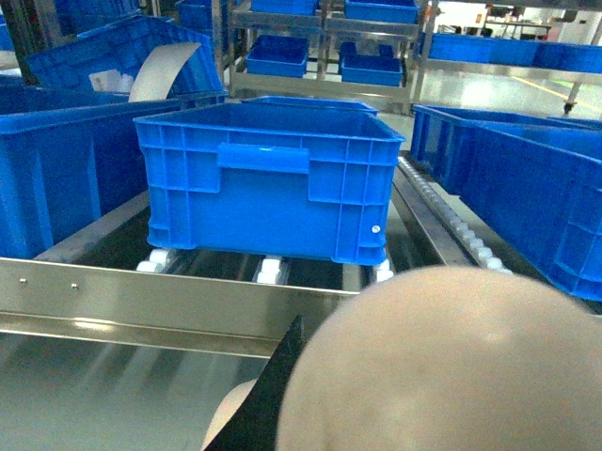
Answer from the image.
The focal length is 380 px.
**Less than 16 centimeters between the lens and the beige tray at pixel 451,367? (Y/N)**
Y

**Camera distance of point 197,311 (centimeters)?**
Looks like 41.5 centimeters.

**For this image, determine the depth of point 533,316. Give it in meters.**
Depth: 0.070 meters.

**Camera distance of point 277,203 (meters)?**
The camera is 0.457 meters from point 277,203.

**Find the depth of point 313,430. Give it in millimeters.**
70 millimeters, roughly.

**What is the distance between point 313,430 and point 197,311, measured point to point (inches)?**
Approximately 14.6 inches.

